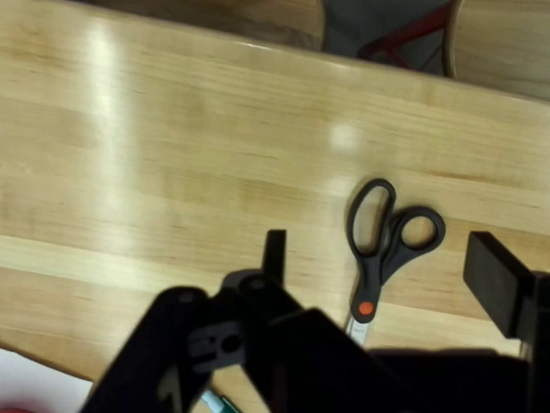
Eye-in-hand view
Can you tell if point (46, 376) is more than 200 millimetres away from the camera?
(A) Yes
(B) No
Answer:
A
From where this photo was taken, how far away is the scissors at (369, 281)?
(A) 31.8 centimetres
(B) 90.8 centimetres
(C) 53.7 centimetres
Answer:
A
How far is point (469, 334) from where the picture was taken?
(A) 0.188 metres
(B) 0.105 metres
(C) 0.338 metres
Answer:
C
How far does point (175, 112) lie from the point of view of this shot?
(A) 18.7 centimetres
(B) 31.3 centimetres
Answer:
B
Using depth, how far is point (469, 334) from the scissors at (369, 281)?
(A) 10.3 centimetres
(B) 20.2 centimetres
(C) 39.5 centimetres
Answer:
A
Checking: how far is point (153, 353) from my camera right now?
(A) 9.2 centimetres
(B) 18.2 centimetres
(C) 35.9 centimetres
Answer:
A
